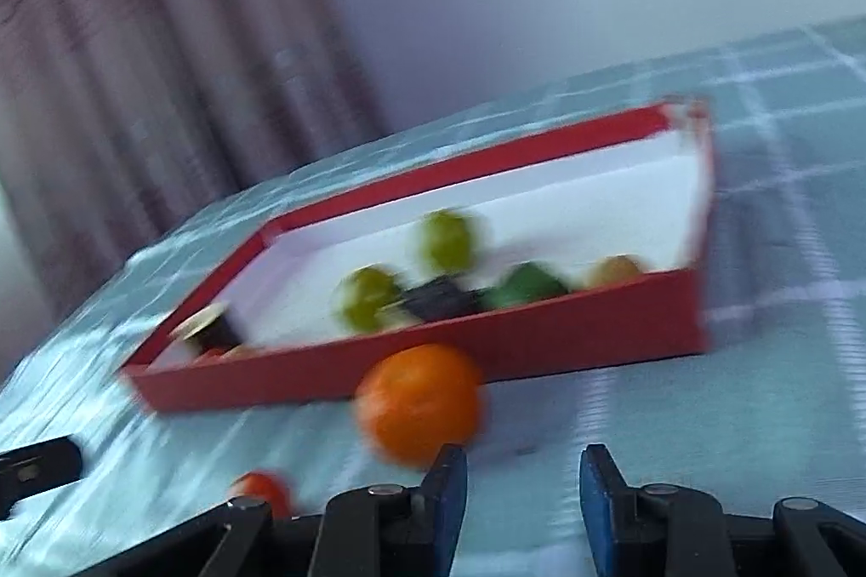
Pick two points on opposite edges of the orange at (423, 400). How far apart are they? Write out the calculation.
True size ~ 4.4 cm
Endpoints: (367, 437), (476, 368)
Apparent size = sqrt((476 - 367)**2 + (437 - 368)**2) = 129 px
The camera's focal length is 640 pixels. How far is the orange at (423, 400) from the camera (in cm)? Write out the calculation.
Depth = focal length * true size / apparent size = 640 * 4.4 / 129 = 21.8 cm
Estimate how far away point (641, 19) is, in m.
1.074
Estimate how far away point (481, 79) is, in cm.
129.4
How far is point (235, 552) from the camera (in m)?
0.071
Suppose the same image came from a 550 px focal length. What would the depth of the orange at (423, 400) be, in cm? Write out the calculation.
Depth = focal length * true size / apparent size = 550 * 4.4 / 129 = 18.8 cm
